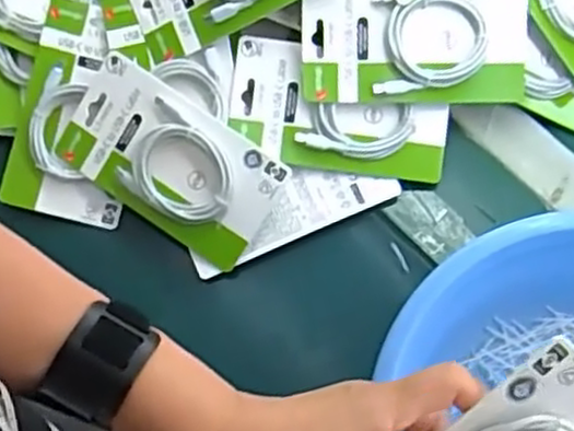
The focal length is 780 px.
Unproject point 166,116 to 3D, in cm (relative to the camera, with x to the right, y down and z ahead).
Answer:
(-9.7, -8.0, 64.0)

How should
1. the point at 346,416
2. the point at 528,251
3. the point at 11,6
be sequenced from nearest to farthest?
the point at 346,416, the point at 528,251, the point at 11,6

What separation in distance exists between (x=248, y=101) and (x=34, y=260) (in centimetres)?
32.0

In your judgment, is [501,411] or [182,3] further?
[182,3]

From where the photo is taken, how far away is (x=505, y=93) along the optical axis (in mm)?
643

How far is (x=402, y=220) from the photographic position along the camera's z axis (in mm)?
660

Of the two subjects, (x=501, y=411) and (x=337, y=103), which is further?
(x=337, y=103)

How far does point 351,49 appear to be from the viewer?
641 mm

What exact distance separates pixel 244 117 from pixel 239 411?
34.0cm

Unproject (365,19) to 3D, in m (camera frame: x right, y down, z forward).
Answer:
(0.065, -0.161, 0.639)

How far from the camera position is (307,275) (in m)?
0.664

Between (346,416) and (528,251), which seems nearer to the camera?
(346,416)

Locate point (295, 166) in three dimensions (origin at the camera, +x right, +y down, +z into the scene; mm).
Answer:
(7, -40, 651)

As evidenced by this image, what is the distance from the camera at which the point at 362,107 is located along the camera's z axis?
65.3 cm

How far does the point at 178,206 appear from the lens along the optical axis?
2.105 feet

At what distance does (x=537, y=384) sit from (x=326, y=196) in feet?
0.996

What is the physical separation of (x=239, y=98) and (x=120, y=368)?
353 millimetres

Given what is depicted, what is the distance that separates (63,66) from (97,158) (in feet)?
0.287

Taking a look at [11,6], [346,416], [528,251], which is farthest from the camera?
[11,6]

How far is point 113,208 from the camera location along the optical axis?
67.2 cm

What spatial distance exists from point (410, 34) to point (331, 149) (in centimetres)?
11.3

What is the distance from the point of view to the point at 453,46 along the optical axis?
63.7cm

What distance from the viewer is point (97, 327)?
1.167ft
